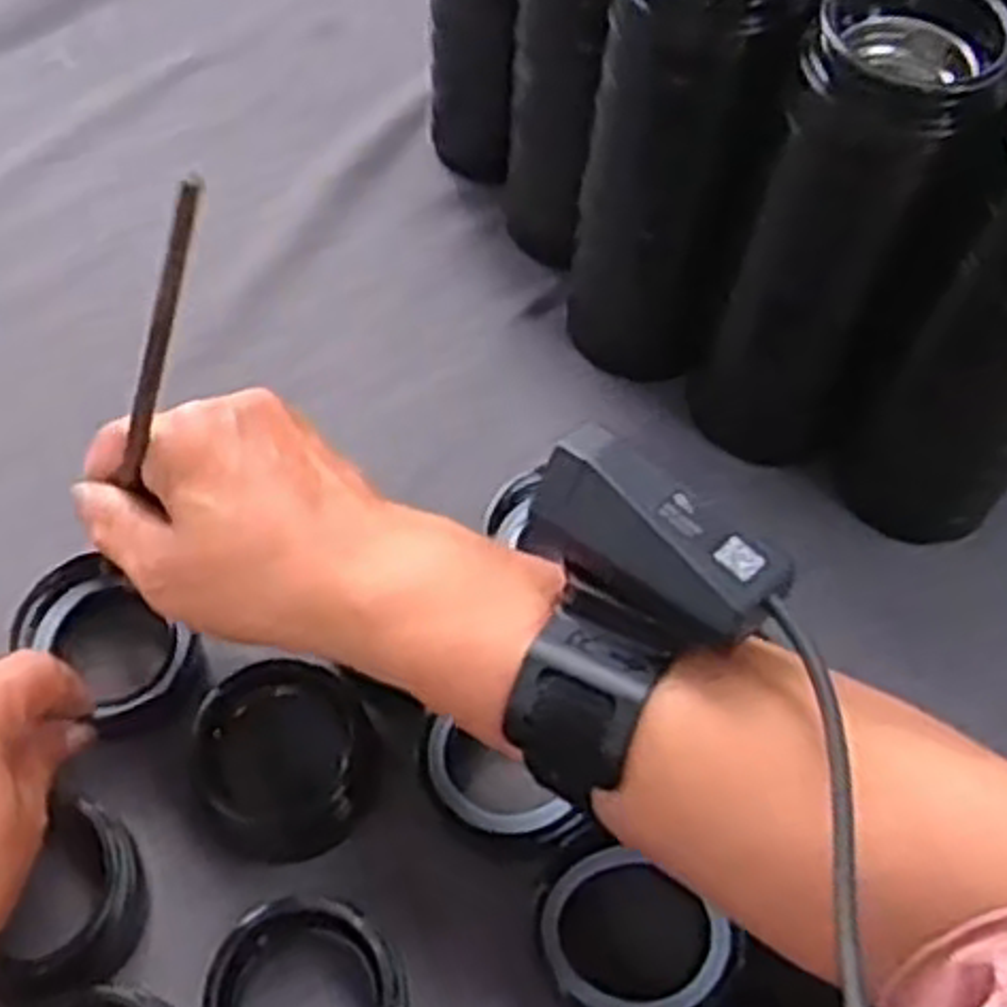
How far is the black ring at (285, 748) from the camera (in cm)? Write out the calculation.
Edges: (285, 658), (285, 864)
Actual size ≈ 7.5 cm
Size in pixels = 864 - 658 = 206 px
Focal length ≈ 1230 px
Depth = focal length * actual size / size in pixels = 1230 * 7.5 / 206 = 44.8 cm
